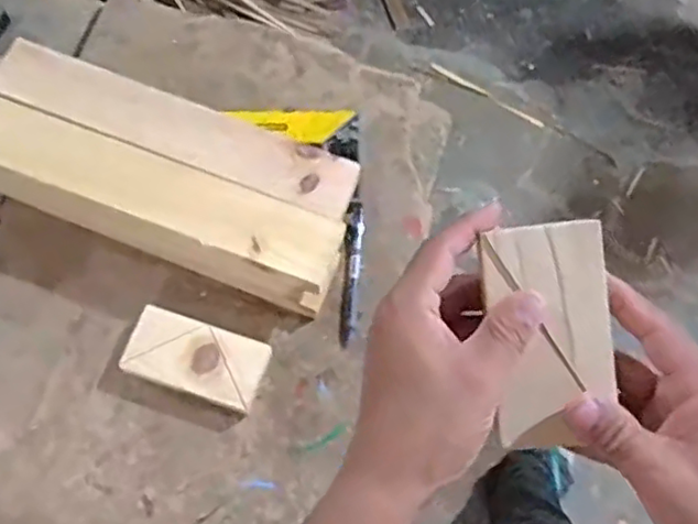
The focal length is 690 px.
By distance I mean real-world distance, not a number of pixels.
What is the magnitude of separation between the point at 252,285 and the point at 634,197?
4.083 feet

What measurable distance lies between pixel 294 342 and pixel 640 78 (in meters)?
1.44

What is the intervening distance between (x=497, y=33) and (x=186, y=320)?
147.2 centimetres

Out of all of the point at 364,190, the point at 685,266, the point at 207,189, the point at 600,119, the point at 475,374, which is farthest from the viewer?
the point at 600,119

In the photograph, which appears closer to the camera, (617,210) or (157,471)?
(157,471)

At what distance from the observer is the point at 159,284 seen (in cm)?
66.8

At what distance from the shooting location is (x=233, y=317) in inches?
26.19

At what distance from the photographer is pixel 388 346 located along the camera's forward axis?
341mm

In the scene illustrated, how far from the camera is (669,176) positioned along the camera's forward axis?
1589 millimetres

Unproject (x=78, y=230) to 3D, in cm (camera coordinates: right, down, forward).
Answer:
(-26.5, -3.1, 67.8)

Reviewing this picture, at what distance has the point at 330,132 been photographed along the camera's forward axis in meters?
0.73

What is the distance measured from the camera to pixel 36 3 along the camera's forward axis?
830 mm

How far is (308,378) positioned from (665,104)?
4.744 feet

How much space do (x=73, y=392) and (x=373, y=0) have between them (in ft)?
4.75

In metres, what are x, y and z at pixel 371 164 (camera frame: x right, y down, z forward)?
(0.023, -0.100, 0.708)

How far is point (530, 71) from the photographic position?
1.75 m

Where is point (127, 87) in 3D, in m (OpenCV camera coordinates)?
(-0.205, -0.161, 0.640)

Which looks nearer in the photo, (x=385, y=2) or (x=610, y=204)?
(x=610, y=204)

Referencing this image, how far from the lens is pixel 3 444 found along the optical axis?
606mm

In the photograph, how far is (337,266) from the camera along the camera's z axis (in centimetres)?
67.6

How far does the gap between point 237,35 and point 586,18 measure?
136.8cm

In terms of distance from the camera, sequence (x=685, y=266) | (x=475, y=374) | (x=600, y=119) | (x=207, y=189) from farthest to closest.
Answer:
(x=600, y=119)
(x=685, y=266)
(x=207, y=189)
(x=475, y=374)
